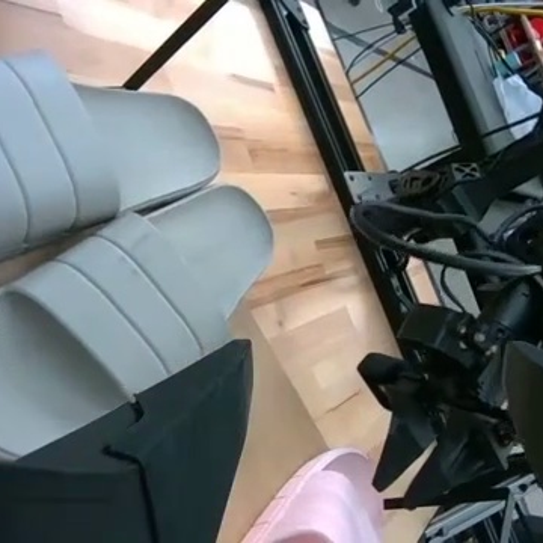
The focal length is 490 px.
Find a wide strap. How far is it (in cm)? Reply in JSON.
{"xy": [118, 288], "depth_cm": 25.0}
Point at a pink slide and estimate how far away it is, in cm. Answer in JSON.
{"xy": [323, 510], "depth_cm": 34.6}
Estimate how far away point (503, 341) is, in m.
0.36
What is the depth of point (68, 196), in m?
0.24
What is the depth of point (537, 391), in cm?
9.0
